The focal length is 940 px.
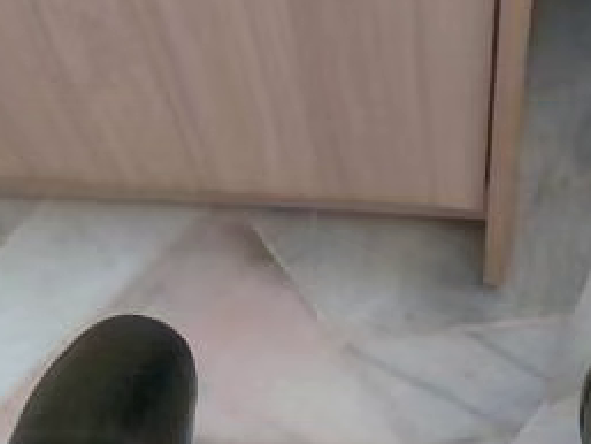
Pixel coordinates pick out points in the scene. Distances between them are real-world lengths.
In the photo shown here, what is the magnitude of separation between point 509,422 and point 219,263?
0.866ft

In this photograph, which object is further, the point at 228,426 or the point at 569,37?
the point at 569,37

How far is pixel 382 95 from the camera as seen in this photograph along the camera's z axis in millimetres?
562

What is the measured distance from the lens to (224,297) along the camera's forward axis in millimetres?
737

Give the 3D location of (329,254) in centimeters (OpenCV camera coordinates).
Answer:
(2.7, 2.6, 74.8)

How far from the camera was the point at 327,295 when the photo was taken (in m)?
0.725

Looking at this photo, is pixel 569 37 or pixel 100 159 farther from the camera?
pixel 569 37

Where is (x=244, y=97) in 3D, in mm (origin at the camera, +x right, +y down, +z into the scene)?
(-31, -76, 589)

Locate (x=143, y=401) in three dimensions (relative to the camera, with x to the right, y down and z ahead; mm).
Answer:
(-14, 17, 85)

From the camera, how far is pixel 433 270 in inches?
28.58

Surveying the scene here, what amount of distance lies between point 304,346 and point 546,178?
247 mm

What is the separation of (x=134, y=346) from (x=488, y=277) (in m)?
0.625

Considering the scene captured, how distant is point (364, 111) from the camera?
57.7cm

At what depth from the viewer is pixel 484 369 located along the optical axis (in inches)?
26.38

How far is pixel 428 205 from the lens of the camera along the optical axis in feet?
2.108

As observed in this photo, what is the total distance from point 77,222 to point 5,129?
15.2cm

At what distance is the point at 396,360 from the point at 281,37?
0.864 feet

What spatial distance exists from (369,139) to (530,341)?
20.5 centimetres

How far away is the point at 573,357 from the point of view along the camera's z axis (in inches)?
26.26

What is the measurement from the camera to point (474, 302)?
704mm
